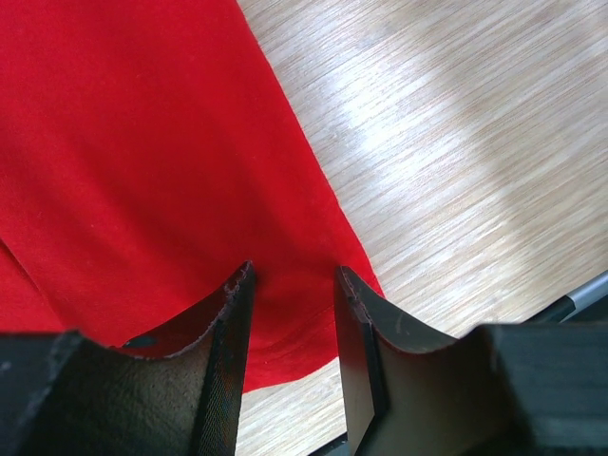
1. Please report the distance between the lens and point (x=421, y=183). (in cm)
15.3 centimeters
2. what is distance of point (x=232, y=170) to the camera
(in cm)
13.5 centimeters
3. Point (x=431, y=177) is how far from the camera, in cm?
15.3 centimeters
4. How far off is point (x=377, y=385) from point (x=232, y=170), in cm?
9.0 centimeters
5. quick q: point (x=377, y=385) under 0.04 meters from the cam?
No
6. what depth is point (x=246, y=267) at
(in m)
0.142 meters
